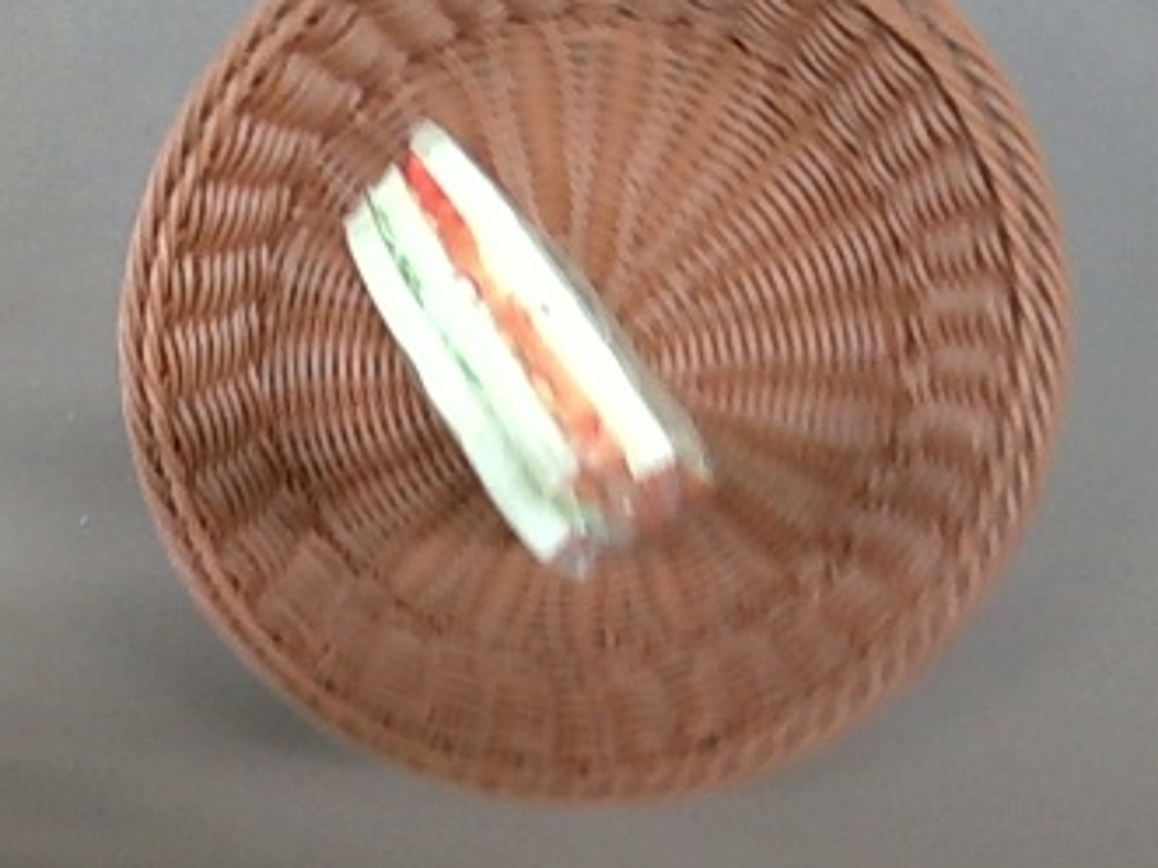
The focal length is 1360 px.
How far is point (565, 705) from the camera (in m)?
0.486
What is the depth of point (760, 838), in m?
0.531
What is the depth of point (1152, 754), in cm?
51.2
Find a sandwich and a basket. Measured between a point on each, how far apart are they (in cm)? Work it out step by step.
Sandwich: pixel (509, 390), depth ≈ 38.0 cm
Basket: pixel (858, 565), depth ≈ 46.4 cm
Offset across the image ≈ 13.2 cm
Depth offset = 46.4 - 38.0 = 8.4 cm
Straight-line distance = sqrt(offset across the image^2 + depth offset^2) = sqrt(13.2^2 + 8.4^2) = 15.6 cm
